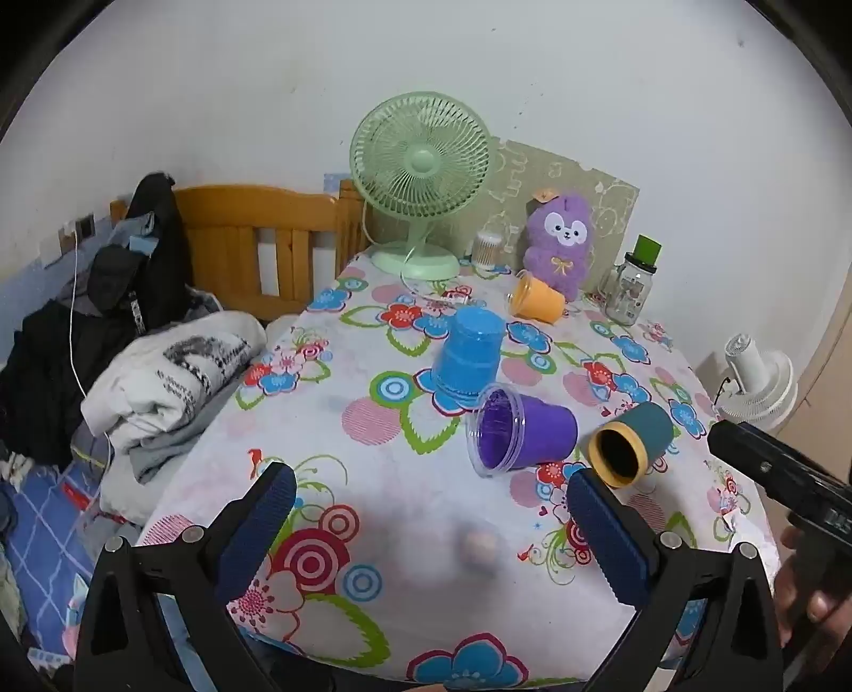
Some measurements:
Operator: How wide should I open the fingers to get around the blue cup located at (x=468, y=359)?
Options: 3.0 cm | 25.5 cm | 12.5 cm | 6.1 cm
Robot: 6.1 cm
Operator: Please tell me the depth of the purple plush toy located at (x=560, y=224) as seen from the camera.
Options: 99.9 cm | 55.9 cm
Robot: 55.9 cm
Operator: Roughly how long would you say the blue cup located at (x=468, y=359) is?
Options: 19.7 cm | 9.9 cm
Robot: 9.9 cm
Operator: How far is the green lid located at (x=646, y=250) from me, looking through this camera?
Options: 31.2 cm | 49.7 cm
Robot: 49.7 cm
